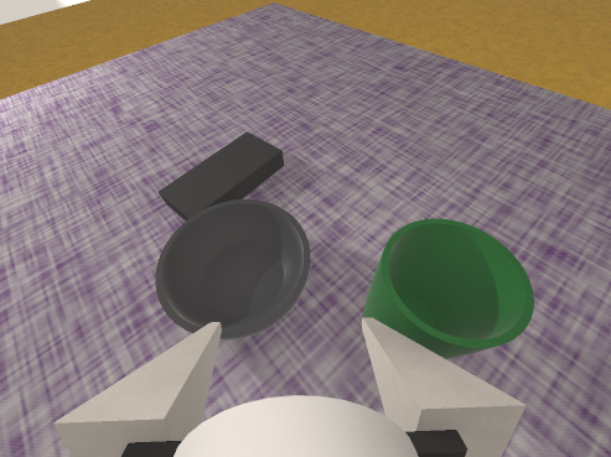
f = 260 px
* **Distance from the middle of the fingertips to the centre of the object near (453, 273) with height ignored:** 7 cm
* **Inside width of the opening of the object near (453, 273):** 6 cm
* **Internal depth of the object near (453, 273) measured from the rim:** 8 cm
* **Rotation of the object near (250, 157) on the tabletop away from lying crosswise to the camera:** 50 deg
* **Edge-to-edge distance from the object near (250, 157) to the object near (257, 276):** 1 cm
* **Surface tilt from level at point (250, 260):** 0 deg
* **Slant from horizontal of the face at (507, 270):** 89 deg
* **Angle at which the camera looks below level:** 55 deg
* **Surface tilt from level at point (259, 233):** 41 deg
